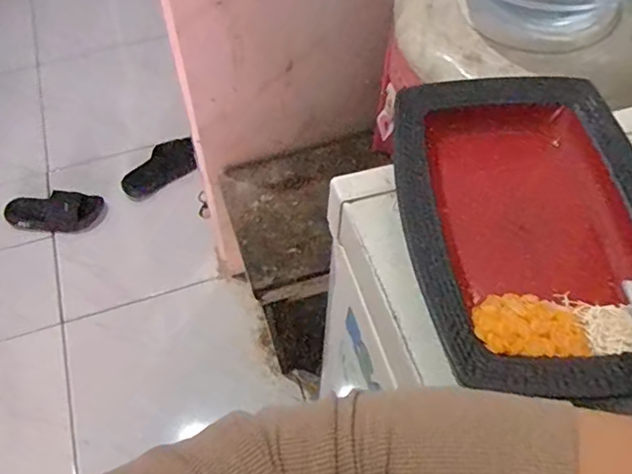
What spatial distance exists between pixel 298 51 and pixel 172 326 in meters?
0.760

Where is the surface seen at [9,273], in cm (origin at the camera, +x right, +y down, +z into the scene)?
(-77.7, 9.3, 130.9)

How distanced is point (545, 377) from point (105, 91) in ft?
6.094

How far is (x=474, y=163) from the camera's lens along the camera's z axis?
0.409 meters

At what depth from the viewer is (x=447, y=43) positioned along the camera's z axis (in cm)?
63.9

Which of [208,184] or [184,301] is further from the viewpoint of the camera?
[184,301]

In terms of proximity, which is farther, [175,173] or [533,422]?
[175,173]

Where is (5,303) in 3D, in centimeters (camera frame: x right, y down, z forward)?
(-77.5, 16.5, 128.8)

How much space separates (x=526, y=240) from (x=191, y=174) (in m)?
1.177

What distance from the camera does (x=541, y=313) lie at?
1.128 ft

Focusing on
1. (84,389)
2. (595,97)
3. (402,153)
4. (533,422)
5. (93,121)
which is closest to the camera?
(533,422)

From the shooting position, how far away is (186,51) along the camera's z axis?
768 millimetres

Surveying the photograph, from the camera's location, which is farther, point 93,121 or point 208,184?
point 93,121

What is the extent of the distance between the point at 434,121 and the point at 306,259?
0.493 m

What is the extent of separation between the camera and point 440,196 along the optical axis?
0.398 metres

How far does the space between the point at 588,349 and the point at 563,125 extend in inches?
7.09

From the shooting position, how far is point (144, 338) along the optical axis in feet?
4.263

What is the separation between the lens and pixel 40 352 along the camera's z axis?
1273mm

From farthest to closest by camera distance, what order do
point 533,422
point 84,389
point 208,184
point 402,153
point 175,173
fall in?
point 175,173 → point 84,389 → point 208,184 → point 402,153 → point 533,422

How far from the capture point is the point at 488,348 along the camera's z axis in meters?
0.323

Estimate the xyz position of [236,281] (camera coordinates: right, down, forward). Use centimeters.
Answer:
(-19.6, 10.9, 130.9)

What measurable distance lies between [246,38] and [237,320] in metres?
0.703

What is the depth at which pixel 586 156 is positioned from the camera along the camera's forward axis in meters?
0.411
